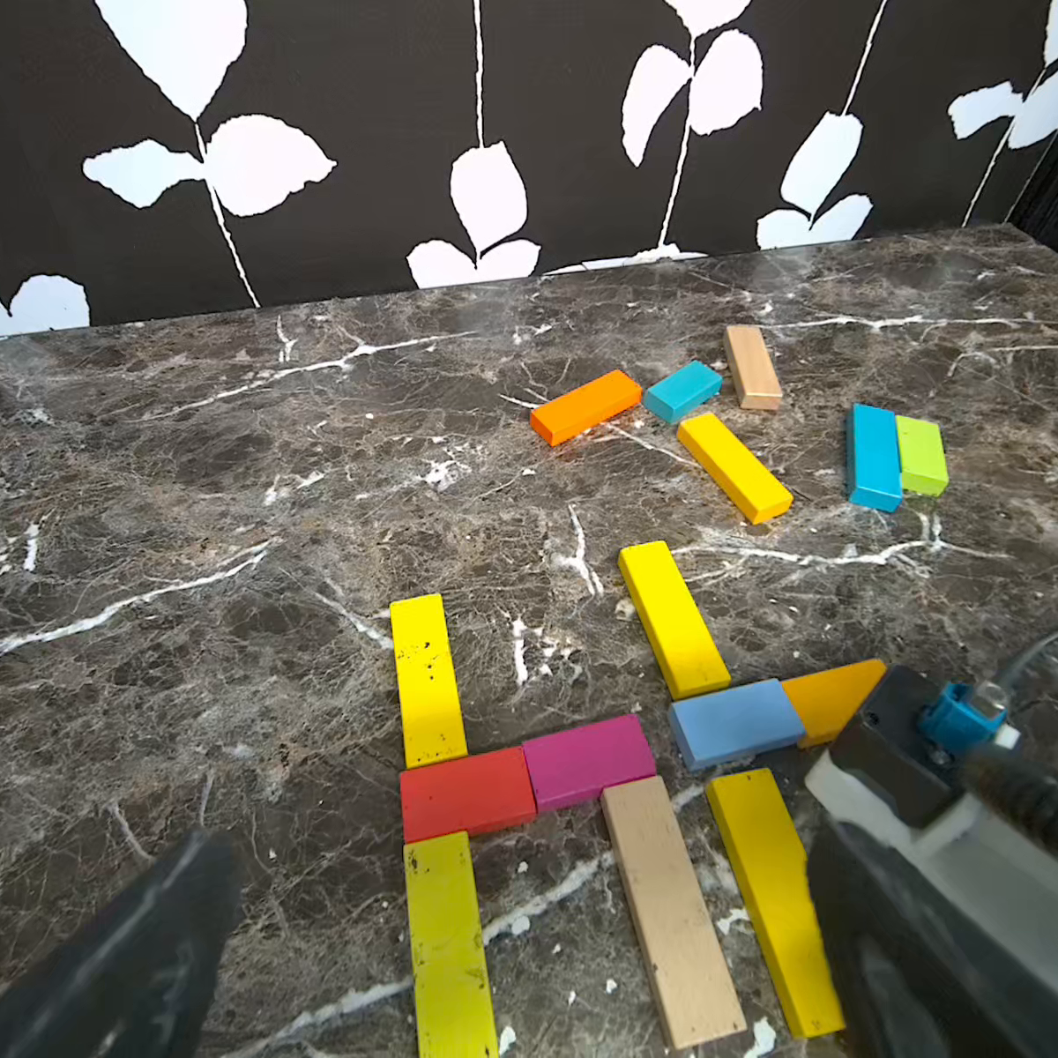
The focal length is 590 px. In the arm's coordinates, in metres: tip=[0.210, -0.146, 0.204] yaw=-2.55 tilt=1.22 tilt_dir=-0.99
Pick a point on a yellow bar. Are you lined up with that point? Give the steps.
Yellow bar: at (449, 960)
Going straight down, the gripper lands at: (501, 1000)
Offset right in the image ≈ -0.021 m
Offset up in the image ≈ 0.010 m
Image right, in the arm's axes = (cos(yaw), sin(yaw)) = (cos(-2.55), sin(-2.55)) = (-0.830, -0.558)
Image up, in the arm's axes = (-sin(yaw), cos(yaw)) = (0.558, -0.830)
Move = offset right × image right + offset up × image up = -0.021 × (-0.830, -0.558) + 0.010 × (0.558, -0.830) = (0.023, 0.003) m
Target = tip + move = (0.210, -0.146) + (0.023, 0.003) = (0.233, -0.143) m
Distance to move = √(0.023² + 0.003²) = 0.023 m
Lined up (within 0.02 m)? 0.023 ≥ 0.02, so no
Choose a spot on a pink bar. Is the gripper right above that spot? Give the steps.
Pink bar: at (590, 758)
Going straight down, the gripper lands at: (501, 1000)
Offset right in the image ≈ 0.040 m
Offset up in the image ≈ 0.085 m
Image right, in the arm's axes = (cos(yaw), sin(yaw)) = (cos(-2.55), sin(-2.55)) = (-0.830, -0.558)
Image up, in the arm's axes = (-sin(yaw), cos(yaw)) = (0.558, -0.830)
Move = offset right × image right + offset up × image up = 0.040 × (-0.830, -0.558) + 0.085 × (0.558, -0.830) = (0.014, -0.093) m
Target = tip + move = (0.210, -0.146) + (0.014, -0.093) = (0.224, -0.239) m
Distance to move = √(0.014² + (-0.093)²) = 0.094 m
Lined up (within 0.02 m)? 0.094 ≥ 0.02, so no
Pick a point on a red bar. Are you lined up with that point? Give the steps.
Red bar: at (472, 795)
Going straight down, the gripper lands at: (501, 1000)
Offset right in the image ≈ -0.016 m
Offset up in the image ≈ 0.068 m
Image right, in the arm's axes = (cos(yaw), sin(yaw)) = (cos(-2.55), sin(-2.55)) = (-0.830, -0.558)
Image up, in the arm's axes = (-sin(yaw), cos(yaw)) = (0.558, -0.830)
Move = offset right × image right + offset up × image up = -0.016 × (-0.830, -0.558) + 0.068 × (0.558, -0.830) = (0.051, -0.048) m
Target = tip + move = (0.210, -0.146) + (0.051, -0.048) = (0.261, -0.194) m
Distance to move = √(0.051² + (-0.048)²) = 0.070 m
Lined up (within 0.02 m)? 0.070 ≥ 0.02, so no
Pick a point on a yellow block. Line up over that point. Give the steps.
Yellow block: at (678, 633)
Going straight down, the gripper lands at: (501, 1000)
Offset right in the image ≈ 0.095 m
Offset up in the image ≈ 0.150 m
Image right, in the arm's axes = (cos(yaw), sin(yaw)) = (cos(-2.55), sin(-2.55)) = (-0.830, -0.558)
Image up, in the arm's axes = (-sin(yaw), cos(yaw)) = (0.558, -0.830)
Move = offset right × image right + offset up × image up = 0.095 × (-0.830, -0.558) + 0.150 × (0.558, -0.830) = (0.005, -0.178) m
Target = tip + move = (0.210, -0.146) + (0.005, -0.178) = (0.215, -0.324) m
Distance to move = √(0.005² + (-0.178)²) = 0.178 m
Lined up before the move (within 0.02 m)? 0.178 ≥ 0.02, so no
